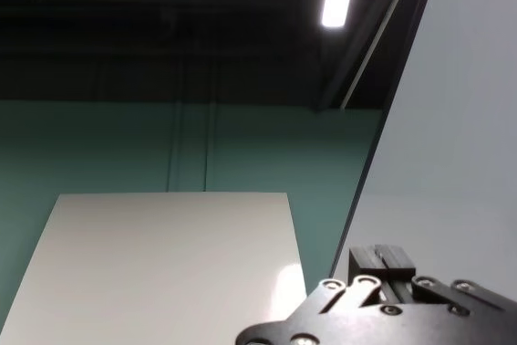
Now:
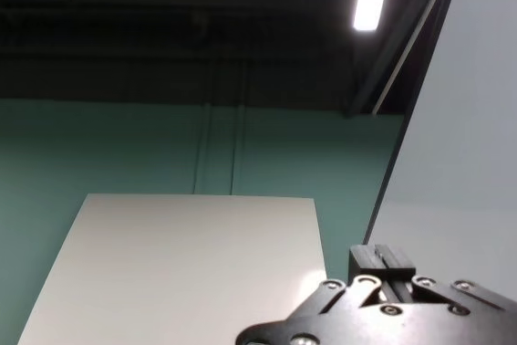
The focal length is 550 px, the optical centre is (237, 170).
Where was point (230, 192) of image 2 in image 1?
[203, 188]
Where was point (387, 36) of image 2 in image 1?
[354, 31]
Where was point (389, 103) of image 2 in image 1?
[357, 97]
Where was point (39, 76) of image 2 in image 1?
[5, 75]
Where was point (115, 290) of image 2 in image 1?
[92, 290]
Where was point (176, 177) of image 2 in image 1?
[149, 175]
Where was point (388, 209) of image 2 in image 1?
[368, 201]
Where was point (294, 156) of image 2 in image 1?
[267, 152]
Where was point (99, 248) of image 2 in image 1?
[75, 249]
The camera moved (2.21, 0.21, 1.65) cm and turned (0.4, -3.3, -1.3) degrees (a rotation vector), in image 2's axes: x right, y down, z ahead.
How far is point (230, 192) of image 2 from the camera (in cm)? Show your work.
In image 1: (203, 188)
Lens distortion: small
Without the rotation = (203, 188) rotated by (-0.4, 3.3, 1.3) degrees = (234, 191)
Disparity in x = 234 − 230 = 4 px, too small to triangulate
Depth ≈ 208.0 cm
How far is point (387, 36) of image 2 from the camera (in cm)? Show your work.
In image 1: (354, 31)
Lens distortion: small
Without the rotation = (354, 31) rotated by (-0.4, 3.3, 1.3) degrees = (390, 36)
Disparity in x = 390 − 387 = 3 px, too small to triangulate
Depth ≈ 208.9 cm
